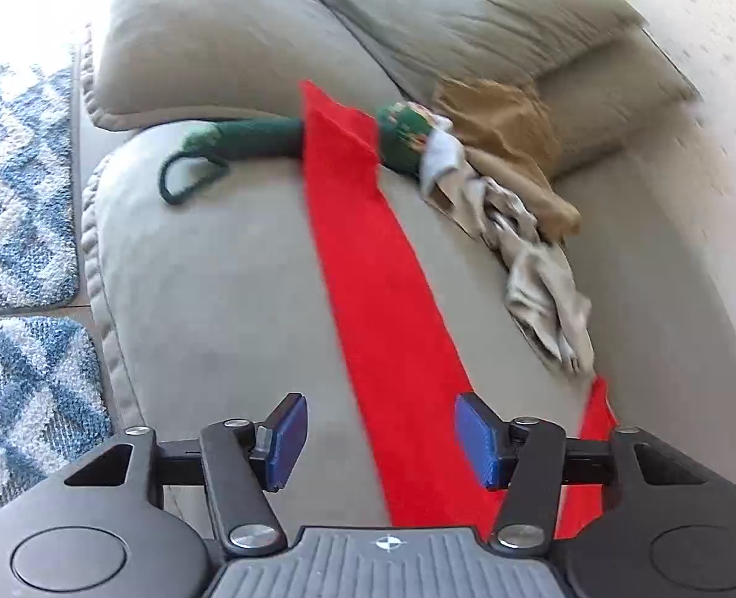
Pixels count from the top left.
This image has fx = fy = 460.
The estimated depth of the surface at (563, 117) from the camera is 63.2 cm.
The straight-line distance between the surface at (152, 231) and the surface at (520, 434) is 20.8 cm.
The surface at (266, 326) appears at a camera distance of 22.2 cm.
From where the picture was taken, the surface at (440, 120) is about 48.7 cm away.
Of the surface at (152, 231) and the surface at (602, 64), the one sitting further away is the surface at (602, 64).
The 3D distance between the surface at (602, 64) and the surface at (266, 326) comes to 70.6 cm.
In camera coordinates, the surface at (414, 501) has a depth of 21.4 cm.
